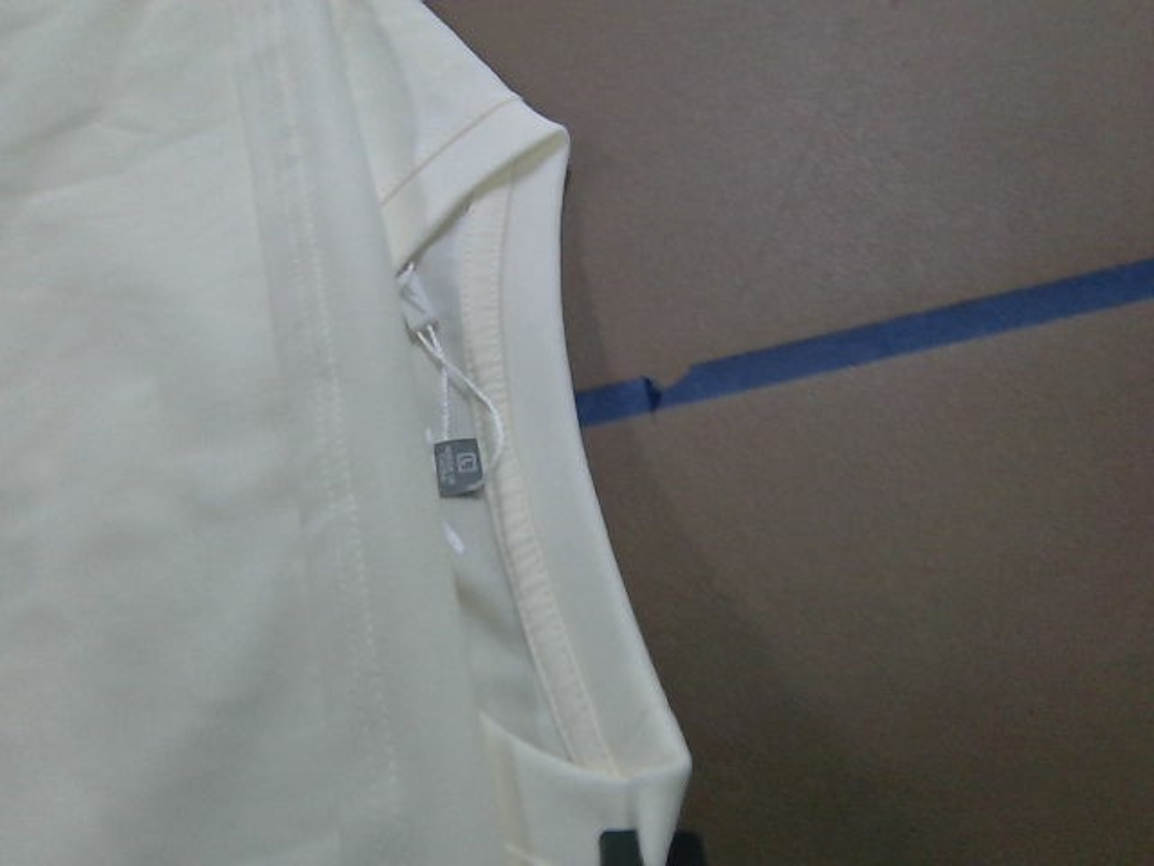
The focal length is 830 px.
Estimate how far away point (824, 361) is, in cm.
20.8
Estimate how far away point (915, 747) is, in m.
0.178
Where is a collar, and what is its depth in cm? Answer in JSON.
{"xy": [525, 524], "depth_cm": 19.4}
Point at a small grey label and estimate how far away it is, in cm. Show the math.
Location: (455, 469)
Edges: (458, 439), (458, 497)
Apparent span = 497 - 439 = 58 px
Real span ≈ 1.4 cm
Depth = focal length * real span / apparent span = 830 * 1.4 / 58 = 20.0 cm
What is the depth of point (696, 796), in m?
0.182
